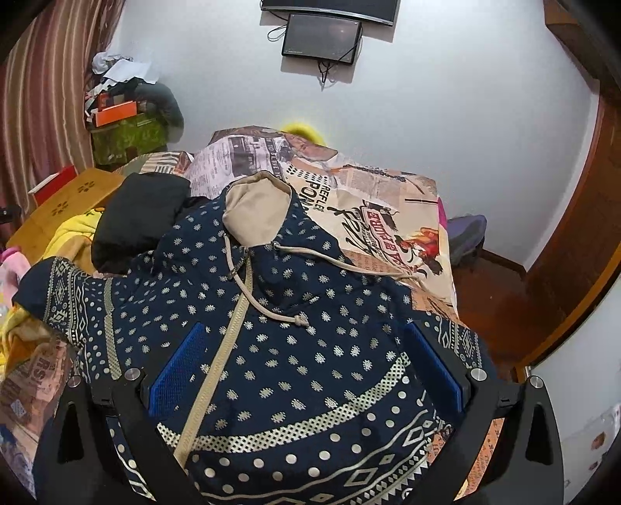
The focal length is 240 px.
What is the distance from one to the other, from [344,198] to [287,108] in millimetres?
980

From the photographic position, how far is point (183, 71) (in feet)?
3.63

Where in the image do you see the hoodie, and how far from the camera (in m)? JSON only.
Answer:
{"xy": [294, 349], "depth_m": 0.244}

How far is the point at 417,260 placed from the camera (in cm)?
50.5

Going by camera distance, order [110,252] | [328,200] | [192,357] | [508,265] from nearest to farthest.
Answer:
[192,357], [110,252], [328,200], [508,265]

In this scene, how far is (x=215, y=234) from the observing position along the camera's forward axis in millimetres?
343

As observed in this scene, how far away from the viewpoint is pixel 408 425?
6.15 inches

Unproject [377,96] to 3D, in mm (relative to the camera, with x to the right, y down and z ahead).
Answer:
(416, -895, 1078)

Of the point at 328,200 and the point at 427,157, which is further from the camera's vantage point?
the point at 427,157

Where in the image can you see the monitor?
(321, 37)

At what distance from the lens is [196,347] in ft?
0.31

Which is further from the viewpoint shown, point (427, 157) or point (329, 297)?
point (427, 157)

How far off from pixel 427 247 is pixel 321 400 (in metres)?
0.50

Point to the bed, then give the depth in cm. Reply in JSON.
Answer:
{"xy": [372, 202], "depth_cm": 63.0}

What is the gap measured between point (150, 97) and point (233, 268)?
1.50 meters

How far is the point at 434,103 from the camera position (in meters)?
1.00

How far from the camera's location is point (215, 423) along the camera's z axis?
0.519ft

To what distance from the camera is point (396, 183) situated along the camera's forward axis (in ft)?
2.16

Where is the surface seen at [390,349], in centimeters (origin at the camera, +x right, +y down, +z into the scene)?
(9.1, 9.7, 22.5)

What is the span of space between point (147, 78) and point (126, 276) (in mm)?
1459
